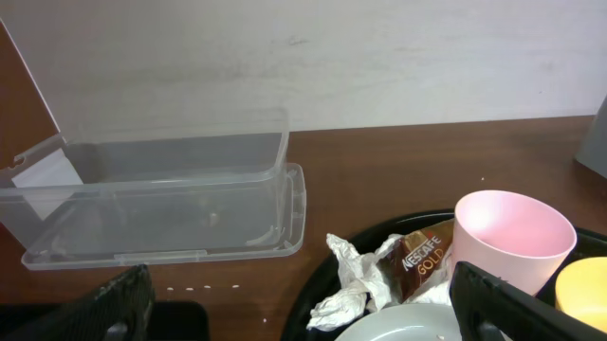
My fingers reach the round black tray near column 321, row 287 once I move two centimetres right, fifteen centimetres down and thirteen centimetres forward.
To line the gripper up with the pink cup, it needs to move eighteen centimetres right.
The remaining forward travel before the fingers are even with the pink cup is fourteen centimetres.
